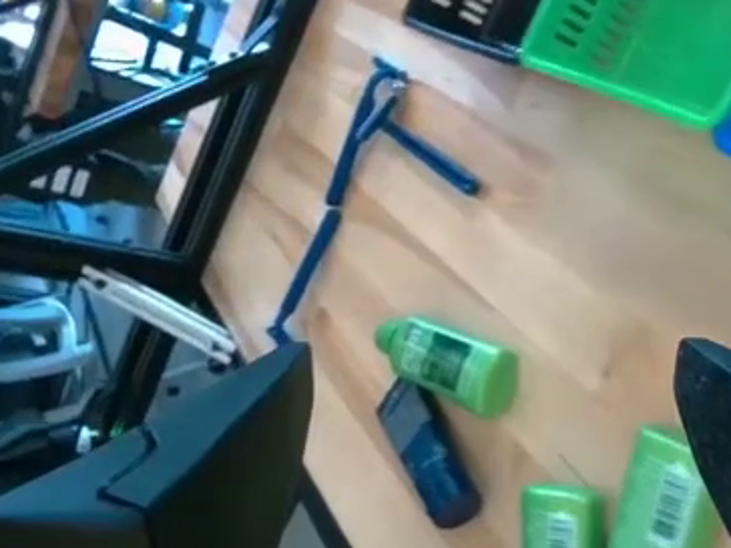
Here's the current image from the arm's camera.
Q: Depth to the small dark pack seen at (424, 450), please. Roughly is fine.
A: Around 36 cm
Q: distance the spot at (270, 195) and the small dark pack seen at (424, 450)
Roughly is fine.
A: Around 31 cm
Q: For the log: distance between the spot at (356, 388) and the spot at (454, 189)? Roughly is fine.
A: Around 15 cm
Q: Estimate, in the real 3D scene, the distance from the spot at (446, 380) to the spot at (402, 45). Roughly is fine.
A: Around 26 cm
